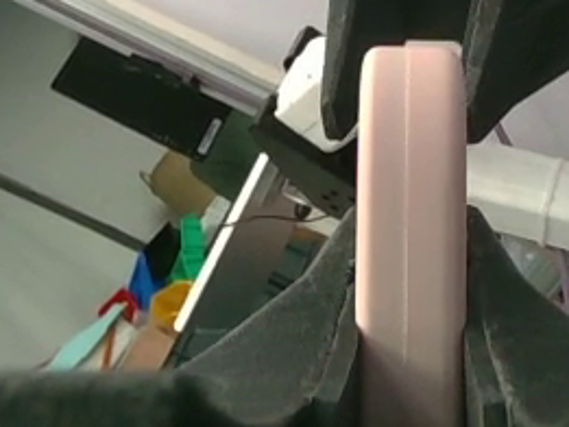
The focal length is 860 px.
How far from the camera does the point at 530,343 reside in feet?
0.280

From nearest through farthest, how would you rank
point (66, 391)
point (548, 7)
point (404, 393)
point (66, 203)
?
point (66, 391)
point (404, 393)
point (548, 7)
point (66, 203)

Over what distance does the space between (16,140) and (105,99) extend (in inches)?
99.08

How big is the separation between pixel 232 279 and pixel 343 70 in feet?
2.985

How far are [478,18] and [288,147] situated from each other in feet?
1.158

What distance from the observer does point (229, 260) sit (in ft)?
3.663

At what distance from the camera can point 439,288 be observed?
9.2cm

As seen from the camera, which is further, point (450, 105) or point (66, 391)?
point (450, 105)

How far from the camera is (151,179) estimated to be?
336.7cm

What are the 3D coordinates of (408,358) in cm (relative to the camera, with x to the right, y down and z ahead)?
(1.3, 1.5, 9.1)

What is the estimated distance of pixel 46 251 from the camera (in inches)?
125.68

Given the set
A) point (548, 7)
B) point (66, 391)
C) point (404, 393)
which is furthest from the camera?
point (548, 7)

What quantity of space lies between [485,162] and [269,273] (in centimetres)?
63.8

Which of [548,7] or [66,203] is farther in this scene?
[66,203]

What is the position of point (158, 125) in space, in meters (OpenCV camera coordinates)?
(-0.149, -0.108, 1.062)

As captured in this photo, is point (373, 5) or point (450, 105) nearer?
point (450, 105)

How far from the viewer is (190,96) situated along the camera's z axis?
3.462ft

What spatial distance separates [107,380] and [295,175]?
1.847 ft

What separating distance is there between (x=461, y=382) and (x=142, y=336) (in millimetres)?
2632

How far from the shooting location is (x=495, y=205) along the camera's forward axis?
579mm

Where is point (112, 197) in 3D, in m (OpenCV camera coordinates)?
(-0.638, -0.071, 3.399)

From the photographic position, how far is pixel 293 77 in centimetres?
56.5

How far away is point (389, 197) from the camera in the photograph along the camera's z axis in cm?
9.5
